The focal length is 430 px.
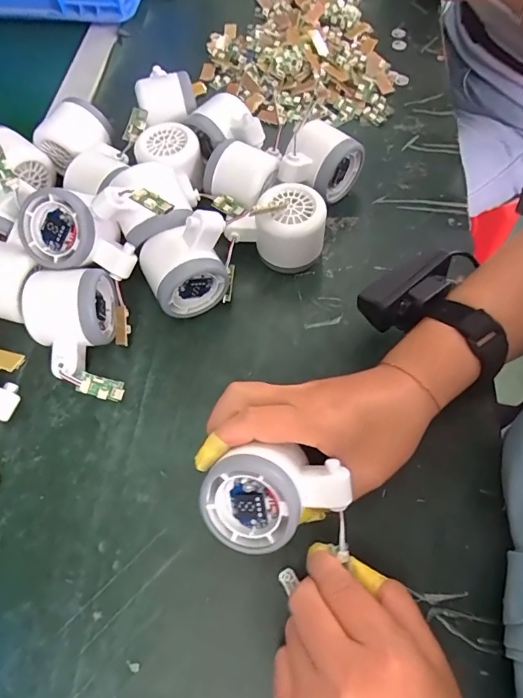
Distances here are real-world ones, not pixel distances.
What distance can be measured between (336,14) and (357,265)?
1.215 ft

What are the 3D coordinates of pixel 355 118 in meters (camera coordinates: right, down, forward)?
(0.101, -0.248, 0.468)

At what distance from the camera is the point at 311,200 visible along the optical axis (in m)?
0.353

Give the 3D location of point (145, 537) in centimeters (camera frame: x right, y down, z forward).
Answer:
(-7.8, 12.7, 29.2)

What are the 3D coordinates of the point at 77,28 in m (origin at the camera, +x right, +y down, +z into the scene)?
(-0.234, -0.409, 0.553)

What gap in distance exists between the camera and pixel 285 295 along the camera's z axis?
0.377 metres

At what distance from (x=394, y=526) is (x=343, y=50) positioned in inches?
19.98

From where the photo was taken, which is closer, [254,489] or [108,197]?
[254,489]

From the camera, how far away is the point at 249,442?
259mm

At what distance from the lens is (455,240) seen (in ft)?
1.292

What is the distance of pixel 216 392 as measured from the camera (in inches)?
13.32

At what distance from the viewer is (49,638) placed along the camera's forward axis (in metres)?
0.267

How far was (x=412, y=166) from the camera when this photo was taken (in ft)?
1.437

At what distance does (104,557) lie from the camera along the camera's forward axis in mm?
287

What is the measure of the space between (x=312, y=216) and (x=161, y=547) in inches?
10.52

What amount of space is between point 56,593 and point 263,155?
1.209 ft

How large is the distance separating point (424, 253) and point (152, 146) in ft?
0.857

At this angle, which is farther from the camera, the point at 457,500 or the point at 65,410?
the point at 65,410

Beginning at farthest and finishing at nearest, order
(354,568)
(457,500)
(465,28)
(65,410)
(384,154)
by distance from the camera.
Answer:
(465,28) > (384,154) > (65,410) > (457,500) > (354,568)

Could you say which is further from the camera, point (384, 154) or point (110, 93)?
point (110, 93)

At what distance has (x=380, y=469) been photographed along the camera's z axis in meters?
0.263

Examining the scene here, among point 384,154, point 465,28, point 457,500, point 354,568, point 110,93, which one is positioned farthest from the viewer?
point 465,28

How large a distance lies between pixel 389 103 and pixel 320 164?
162 millimetres
